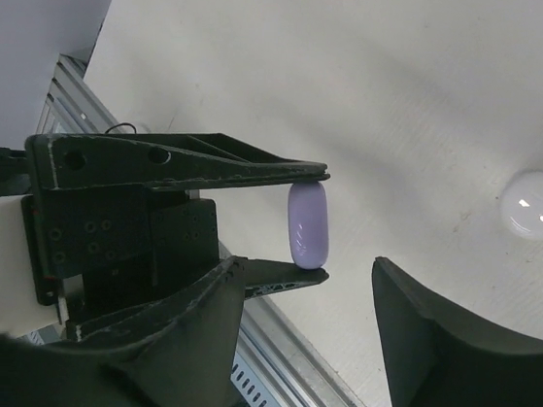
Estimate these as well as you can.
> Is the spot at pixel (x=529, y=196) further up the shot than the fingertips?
yes
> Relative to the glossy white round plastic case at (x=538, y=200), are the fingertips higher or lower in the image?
lower
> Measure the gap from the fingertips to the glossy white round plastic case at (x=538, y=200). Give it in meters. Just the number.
0.211
